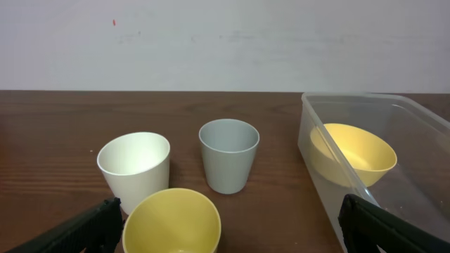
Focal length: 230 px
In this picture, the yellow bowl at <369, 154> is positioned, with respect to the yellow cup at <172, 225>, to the right.
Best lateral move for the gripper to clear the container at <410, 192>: left.
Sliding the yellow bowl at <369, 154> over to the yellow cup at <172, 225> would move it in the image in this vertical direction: down.
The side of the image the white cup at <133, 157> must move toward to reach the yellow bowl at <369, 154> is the right.
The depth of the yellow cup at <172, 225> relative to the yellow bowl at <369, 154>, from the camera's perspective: closer.
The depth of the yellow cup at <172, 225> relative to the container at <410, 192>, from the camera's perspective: closer.
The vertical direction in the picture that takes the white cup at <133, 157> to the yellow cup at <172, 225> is down.
